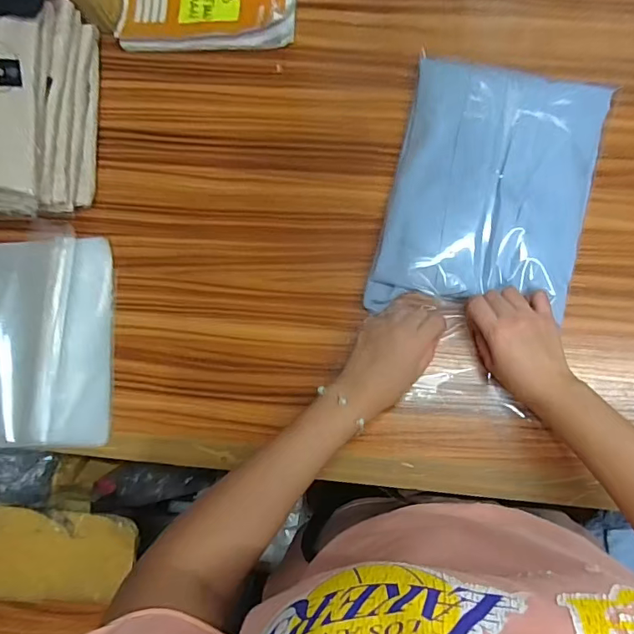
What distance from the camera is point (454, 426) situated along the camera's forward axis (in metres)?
0.477

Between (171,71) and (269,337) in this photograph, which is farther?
(171,71)

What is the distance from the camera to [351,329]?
1.682ft

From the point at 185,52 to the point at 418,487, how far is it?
1.846 ft

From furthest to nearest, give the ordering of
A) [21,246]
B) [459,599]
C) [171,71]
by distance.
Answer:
[171,71] > [21,246] > [459,599]

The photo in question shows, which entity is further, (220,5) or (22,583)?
(220,5)

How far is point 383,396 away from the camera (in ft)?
1.493

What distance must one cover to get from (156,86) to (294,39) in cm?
17.0

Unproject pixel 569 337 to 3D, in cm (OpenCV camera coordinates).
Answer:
(26.8, 2.3, 47.0)

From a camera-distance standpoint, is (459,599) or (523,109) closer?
(459,599)

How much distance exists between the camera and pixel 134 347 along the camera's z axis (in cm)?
54.9

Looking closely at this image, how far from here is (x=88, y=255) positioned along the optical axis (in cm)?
58.8

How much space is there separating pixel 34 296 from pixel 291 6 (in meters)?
0.433

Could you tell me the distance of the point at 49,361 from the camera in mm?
542

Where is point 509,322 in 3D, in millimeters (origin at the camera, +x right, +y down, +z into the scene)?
(180, 6, 422)

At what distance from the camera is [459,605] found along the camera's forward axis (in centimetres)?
19.2

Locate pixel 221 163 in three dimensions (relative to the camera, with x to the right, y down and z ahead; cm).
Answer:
(-10.5, -17.2, 58.9)

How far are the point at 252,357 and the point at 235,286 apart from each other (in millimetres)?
85

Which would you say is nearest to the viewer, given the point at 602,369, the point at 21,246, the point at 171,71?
the point at 602,369

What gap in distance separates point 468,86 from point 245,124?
25.2cm

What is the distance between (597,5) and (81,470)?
810mm

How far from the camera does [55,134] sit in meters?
0.561

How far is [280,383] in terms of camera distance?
0.520 metres
